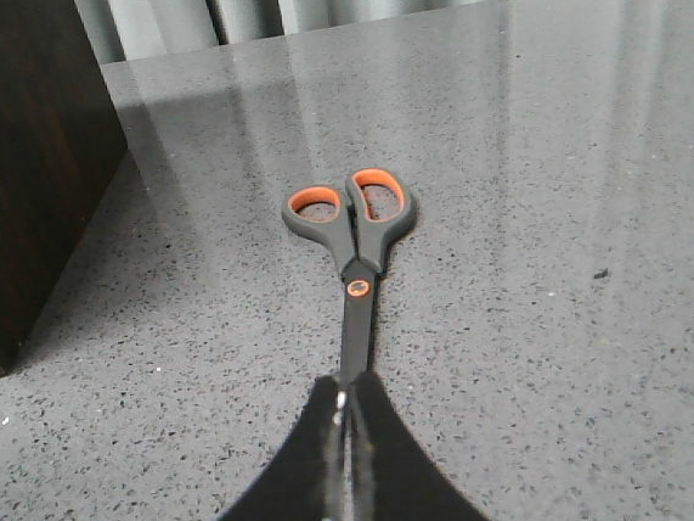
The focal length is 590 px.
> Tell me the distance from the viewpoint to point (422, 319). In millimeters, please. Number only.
284
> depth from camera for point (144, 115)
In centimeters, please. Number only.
55.6
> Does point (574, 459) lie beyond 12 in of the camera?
nope
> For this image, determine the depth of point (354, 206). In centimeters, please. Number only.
36.7
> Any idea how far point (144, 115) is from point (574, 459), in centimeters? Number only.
48.2
